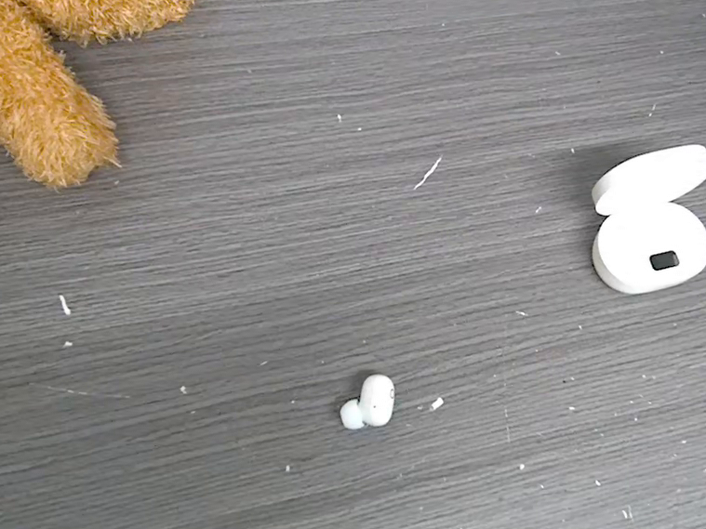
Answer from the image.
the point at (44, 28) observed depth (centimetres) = 33.3
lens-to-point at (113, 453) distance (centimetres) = 27.7
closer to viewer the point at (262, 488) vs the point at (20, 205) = point at (262, 488)
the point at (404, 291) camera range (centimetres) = 31.0
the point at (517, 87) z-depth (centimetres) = 36.2
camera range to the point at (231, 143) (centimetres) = 34.1
